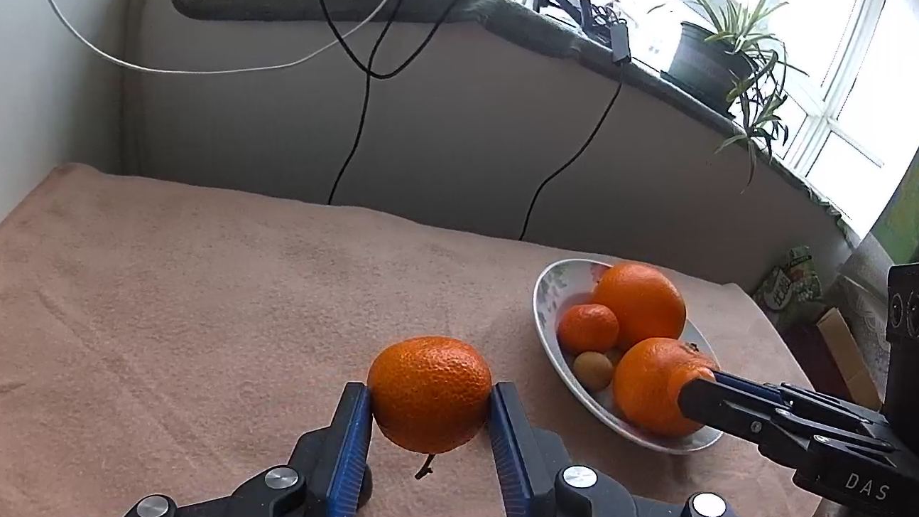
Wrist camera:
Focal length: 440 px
Prompt: The plate near x=567, y=282 is the target. Does the orange near x=429, y=385 need to go farther from the camera or closer to it to reach it? Answer with one word.
Response: farther

Prompt: Direction check: does moving the potted plant to the orange near x=429, y=385 mean going left or right in the image?
Response: left

Prompt: For the plate near x=567, y=282, the stationary target, which direction must the potted plant be moved horizontally in the image?
Response: left

Prompt: To get to the potted plant, does the orange near x=429, y=385 need to travel up or down in the frame?
Response: up

Prompt: is the orange near x=429, y=385 too wide for a gripper opening of 1.8 cm?
Response: yes

Prompt: Is the plate near x=567, y=282 located up or down from the potted plant, as seen in the picture?
Response: down

